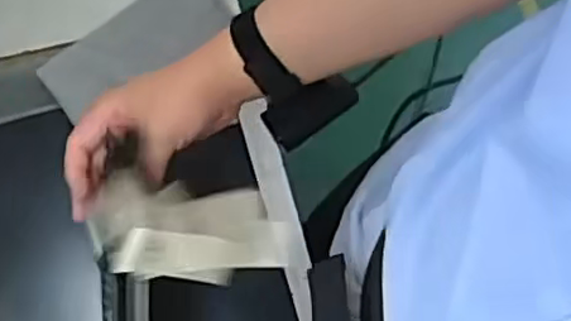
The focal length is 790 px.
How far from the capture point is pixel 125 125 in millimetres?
563

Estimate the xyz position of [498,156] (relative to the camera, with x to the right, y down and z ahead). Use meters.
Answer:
(0.091, -0.002, 0.356)

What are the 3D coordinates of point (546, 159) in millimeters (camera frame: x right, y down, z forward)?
(102, 0, 328)

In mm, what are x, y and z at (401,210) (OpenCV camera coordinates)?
(60, 26, 430)

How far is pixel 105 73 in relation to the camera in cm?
71.9

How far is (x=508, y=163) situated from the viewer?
34.8cm

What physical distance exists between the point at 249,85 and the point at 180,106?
5.3 centimetres

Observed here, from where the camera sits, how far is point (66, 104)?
0.704m

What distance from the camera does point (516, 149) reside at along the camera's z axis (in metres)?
0.346

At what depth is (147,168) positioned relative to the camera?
556 millimetres

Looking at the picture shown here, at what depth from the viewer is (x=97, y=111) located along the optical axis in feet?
1.907

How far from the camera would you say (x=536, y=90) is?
0.334 meters

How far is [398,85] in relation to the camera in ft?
2.695
